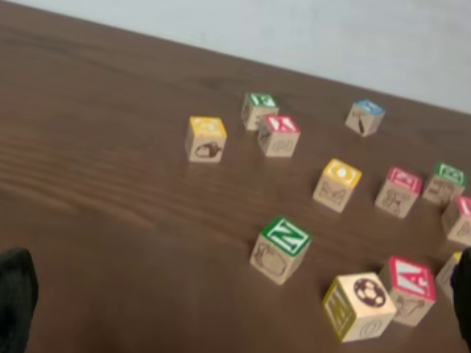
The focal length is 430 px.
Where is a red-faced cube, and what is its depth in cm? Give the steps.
Pixel: (403, 185)
Opposite edges: (389, 213), (409, 173)
Size in pixels = sqrt((409 - 389)^2 + (213 - 173)^2) = 45 px
Real size ≈ 4.2 cm
Depth = focal length * real size / size in pixels = 430 * 4.2 / 45 = 40.1 cm
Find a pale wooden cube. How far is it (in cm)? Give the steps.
Pixel: (359, 306)
Opposite edges: (330, 319), (387, 292)
Size in pixels = sqrt((387 - 330)^2 + (319 - 292)^2) = 63 px
Real size ≈ 4.1 cm
Depth = focal length * real size / size in pixels = 430 * 4.1 / 63 = 28.0 cm
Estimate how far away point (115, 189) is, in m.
0.341
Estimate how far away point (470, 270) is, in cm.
8.6
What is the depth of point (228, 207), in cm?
35.3
